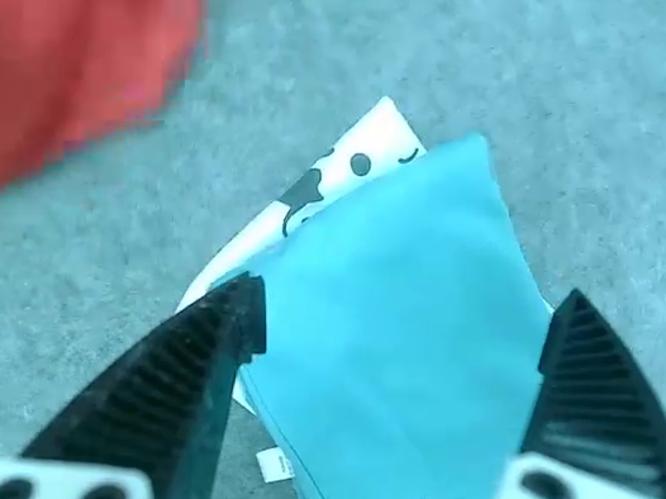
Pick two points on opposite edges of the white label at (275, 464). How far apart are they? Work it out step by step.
Actual size ≈ 1.6 cm
Edges: (270, 448), (280, 481)
Size in pixels = √((280 − 270)² + (481 − 448)²) = 34 px
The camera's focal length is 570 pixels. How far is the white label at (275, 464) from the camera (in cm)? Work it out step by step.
Depth = focal length × actual size ÷ size in pixels = 570 × 1.6 ÷ 34 = 26.8 cm
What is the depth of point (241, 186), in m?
0.255
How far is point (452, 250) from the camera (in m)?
0.256
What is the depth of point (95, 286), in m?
0.252
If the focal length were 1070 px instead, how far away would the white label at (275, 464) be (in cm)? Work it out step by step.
Depth = focal length × actual size ÷ size in pixels = 1070 × 1.6 ÷ 34 = 50.4 cm
